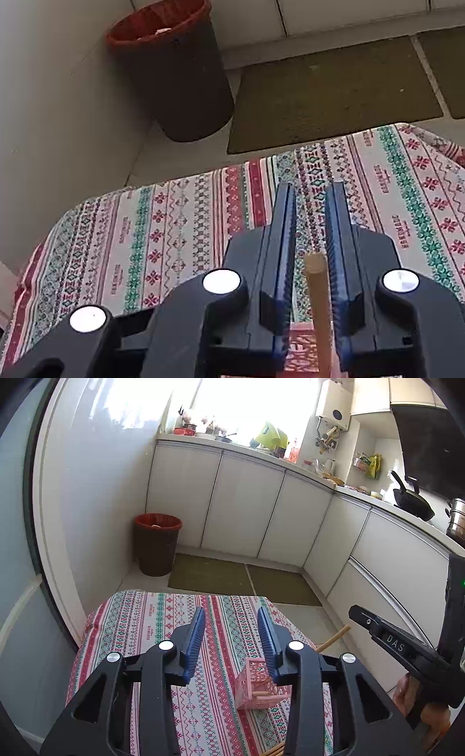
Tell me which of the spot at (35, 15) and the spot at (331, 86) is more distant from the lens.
The spot at (331, 86)
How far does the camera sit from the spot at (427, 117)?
34.6 inches
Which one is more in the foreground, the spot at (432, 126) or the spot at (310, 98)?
The spot at (432, 126)
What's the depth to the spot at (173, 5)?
41.3 inches
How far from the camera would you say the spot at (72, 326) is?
2.9 inches
